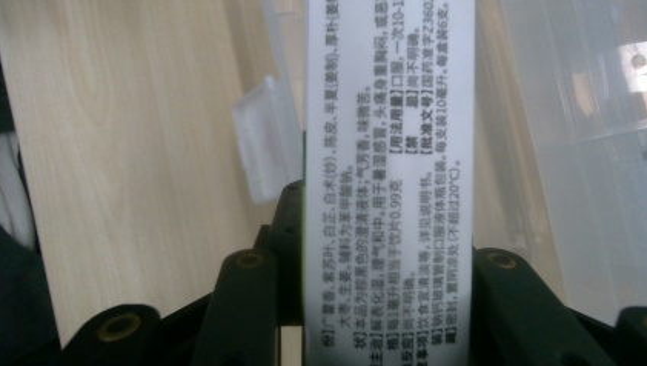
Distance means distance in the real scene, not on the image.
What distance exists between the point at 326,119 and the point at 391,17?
0.023 metres

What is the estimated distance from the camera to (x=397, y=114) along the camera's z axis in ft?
0.212

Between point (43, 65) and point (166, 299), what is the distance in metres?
0.210

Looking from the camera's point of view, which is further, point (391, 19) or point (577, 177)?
point (577, 177)

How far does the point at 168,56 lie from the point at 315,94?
256 millimetres

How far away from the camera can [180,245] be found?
270mm

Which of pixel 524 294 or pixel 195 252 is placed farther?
pixel 195 252

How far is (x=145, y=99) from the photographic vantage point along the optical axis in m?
0.269

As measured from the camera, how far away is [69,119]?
10.43 inches

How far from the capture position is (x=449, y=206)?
6.6 centimetres

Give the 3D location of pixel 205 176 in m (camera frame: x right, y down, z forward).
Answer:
(-0.096, -0.006, 0.272)

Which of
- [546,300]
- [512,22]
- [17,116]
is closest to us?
[546,300]

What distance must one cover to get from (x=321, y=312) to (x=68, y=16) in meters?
0.326

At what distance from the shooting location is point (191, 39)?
273 mm

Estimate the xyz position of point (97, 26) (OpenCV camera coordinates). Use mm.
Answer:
(-182, -126, 267)

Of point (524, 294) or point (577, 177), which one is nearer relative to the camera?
point (524, 294)

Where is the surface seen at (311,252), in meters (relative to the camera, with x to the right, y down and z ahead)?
(-0.002, 0.014, 0.066)

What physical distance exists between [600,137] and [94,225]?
0.440 m

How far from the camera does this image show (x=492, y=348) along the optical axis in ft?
0.206

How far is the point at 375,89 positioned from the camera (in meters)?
0.064

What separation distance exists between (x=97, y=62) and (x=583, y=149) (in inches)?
16.59

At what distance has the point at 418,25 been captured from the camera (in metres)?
0.064

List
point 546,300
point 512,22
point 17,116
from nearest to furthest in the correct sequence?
point 546,300, point 17,116, point 512,22
